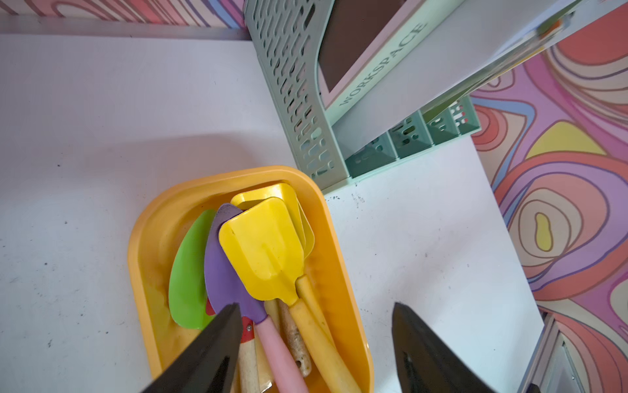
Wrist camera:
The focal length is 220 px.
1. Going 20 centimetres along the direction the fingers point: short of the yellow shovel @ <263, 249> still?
No
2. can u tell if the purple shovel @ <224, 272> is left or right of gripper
Left
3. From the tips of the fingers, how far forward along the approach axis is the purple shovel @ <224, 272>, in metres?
0.081 metres
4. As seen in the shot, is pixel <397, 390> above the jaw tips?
No
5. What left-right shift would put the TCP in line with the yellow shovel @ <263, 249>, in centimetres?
Left 5.2 centimetres
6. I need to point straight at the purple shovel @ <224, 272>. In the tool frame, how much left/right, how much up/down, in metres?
Left 0.080 metres, down 0.058 metres
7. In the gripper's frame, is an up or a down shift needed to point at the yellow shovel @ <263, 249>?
Down
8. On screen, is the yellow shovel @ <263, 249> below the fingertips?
No
